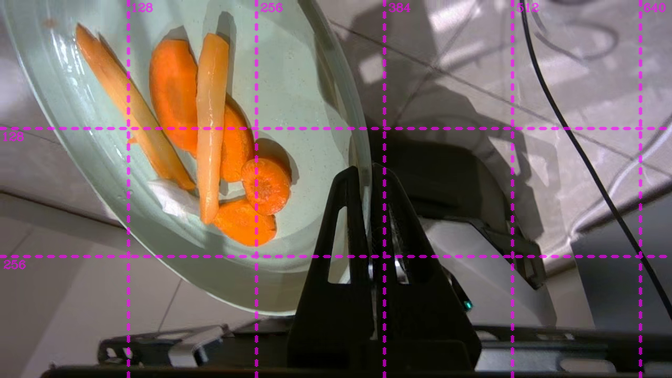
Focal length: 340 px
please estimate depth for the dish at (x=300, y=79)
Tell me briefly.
12.8 cm from the camera.
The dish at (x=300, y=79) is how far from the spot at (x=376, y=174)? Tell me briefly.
That's roughly 4.8 cm.
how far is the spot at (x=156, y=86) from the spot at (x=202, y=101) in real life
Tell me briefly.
Somewhere around 2.6 cm.
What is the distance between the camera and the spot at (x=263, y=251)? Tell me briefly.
The camera is 18.5 cm from the spot at (x=263, y=251).
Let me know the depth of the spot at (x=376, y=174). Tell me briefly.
About 11.4 cm.
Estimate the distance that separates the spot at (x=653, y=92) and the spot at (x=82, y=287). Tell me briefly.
Somewhere around 147.4 cm.
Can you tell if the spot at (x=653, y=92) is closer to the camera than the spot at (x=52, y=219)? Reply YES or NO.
YES.
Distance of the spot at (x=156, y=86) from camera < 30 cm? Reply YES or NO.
YES.
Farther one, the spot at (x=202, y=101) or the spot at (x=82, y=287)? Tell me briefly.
I think the spot at (x=82, y=287).
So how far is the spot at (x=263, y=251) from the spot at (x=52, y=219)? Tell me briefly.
Around 130.8 cm.
